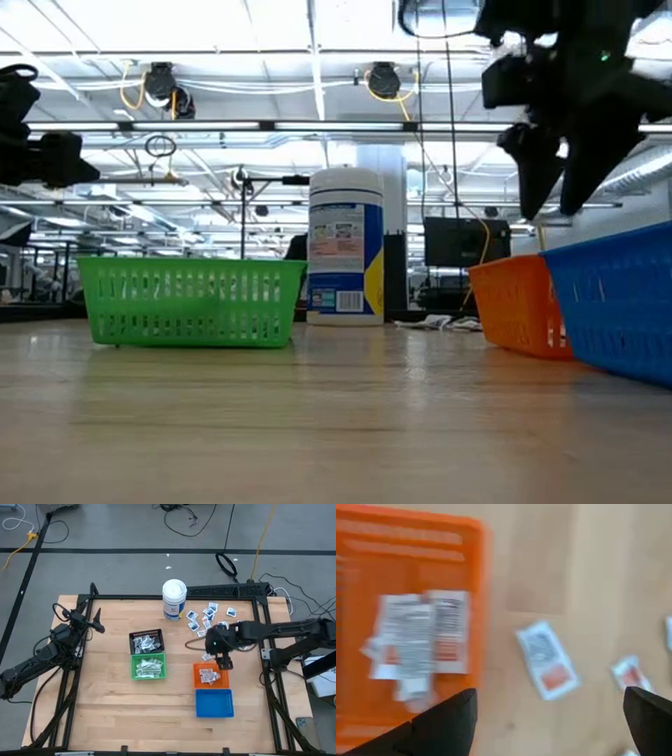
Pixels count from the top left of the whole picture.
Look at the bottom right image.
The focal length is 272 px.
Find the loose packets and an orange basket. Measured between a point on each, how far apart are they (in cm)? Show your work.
Loose packets: pixel (546, 658), depth: about 21.8 cm
Orange basket: pixel (338, 567), depth: about 18.7 cm
Offset across the image: about 16.1 cm
Depth offset = 21.8 - 18.7 = 3.1 cm
Straight-line distance = sqrt(offset across the image^2 + depth offset^2) = sqrt(16.1^2 + 3.1^2) = 16.4 cm
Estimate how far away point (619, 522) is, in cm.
21.7
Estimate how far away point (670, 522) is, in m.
0.222
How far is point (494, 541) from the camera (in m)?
0.208
